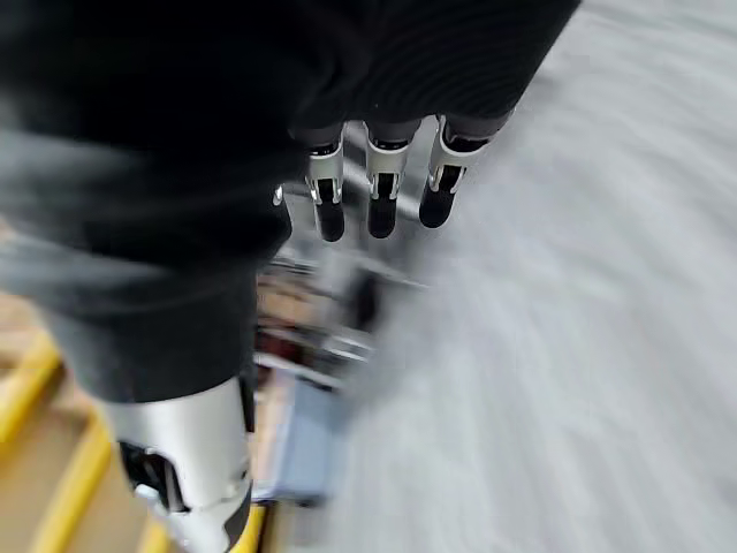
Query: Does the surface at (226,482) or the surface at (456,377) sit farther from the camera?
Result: surface at (456,377)
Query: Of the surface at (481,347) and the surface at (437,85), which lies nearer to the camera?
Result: surface at (437,85)
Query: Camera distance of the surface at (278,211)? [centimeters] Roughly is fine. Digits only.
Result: 6
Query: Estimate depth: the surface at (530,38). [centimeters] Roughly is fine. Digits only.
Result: 6
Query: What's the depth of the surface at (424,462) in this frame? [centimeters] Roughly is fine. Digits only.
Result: 98
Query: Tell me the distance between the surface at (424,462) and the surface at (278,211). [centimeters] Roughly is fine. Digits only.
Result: 107
